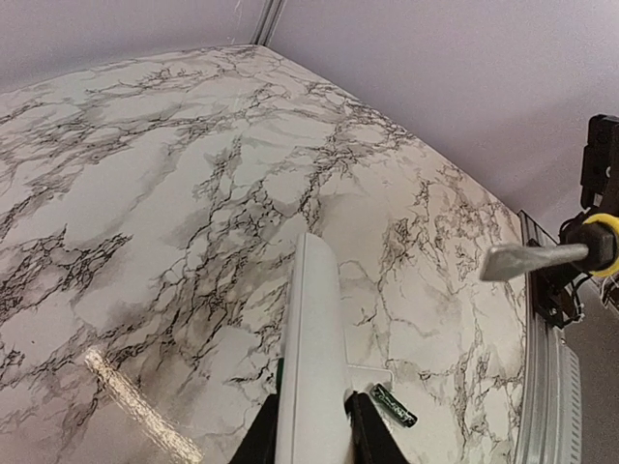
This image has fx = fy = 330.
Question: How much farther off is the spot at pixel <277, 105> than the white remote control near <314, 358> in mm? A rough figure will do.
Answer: 386mm

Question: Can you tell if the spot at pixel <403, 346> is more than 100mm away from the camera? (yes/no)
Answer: yes

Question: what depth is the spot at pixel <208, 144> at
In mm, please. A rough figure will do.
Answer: 341mm

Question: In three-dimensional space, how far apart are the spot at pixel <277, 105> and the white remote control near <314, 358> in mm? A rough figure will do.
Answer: 455mm

